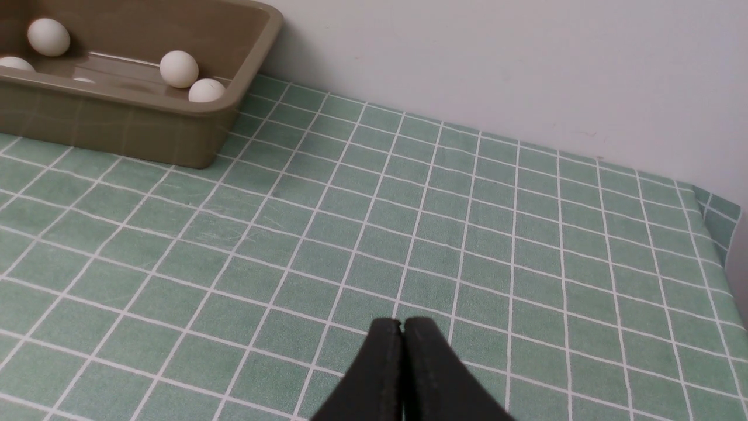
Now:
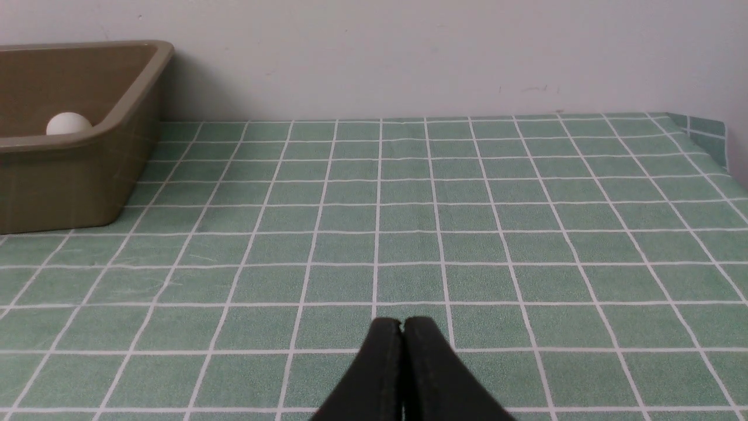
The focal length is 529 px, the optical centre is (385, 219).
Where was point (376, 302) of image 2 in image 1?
[399, 300]
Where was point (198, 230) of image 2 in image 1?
[273, 194]
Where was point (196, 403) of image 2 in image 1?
[254, 345]
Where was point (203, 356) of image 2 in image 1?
[264, 308]
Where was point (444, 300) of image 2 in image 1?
[451, 314]
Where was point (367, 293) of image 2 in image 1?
[393, 290]
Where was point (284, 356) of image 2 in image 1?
[322, 325]
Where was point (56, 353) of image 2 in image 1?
[156, 275]
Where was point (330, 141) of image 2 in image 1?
[393, 133]
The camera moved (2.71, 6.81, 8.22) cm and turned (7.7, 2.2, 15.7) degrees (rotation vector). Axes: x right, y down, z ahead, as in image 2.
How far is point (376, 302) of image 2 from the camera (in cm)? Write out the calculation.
In image 1: (399, 300)
Lens distortion: small
Corrected for the turn = (399, 300) rotated by (-7.7, -2.2, -15.7) degrees = (411, 369)
Parallax in y = 369 − 302 = 67 px
Pixels from centre = 369 − 219 = 150 px
Depth = (focal length × move down − pixels from centre × move ahead) ÷ parallax = (529 × 6.81 − 150 × 8.22) ÷ 67 = (3602.49 − 1233) ÷ 67 = 2369.49 ÷ 67 = 35.4 cm
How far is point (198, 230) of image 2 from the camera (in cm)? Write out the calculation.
In image 1: (273, 194)
Lens distortion: small
Corrected for the turn = (273, 194) rotated by (-7.7, -2.2, -15.7) degrees = (258, 299)
Parallax in y = 299 − 230 = 69 px
Pixels from centre = 299 − 219 = 80 px
Depth = (focal length × move down − pixels from centre × move ahead) ÷ parallax = (529 × 6.81 − 80 × 8.22) ÷ 69 = (3602.49 − 657.6) ÷ 69 = 2944.89 ÷ 69 = 42.7 cm
